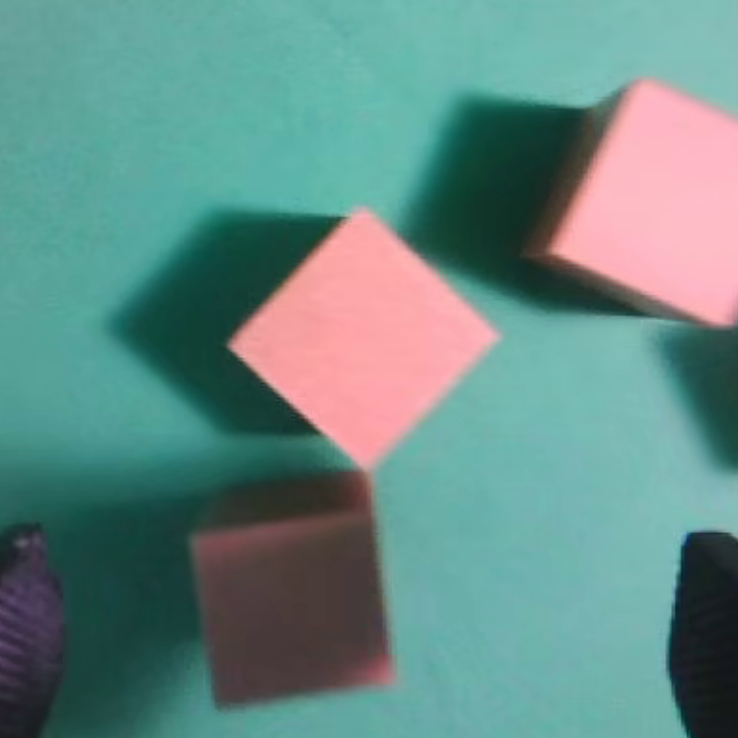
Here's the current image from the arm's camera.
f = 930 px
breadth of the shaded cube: 2.9 centimeters.
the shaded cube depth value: 14.7 centimeters.
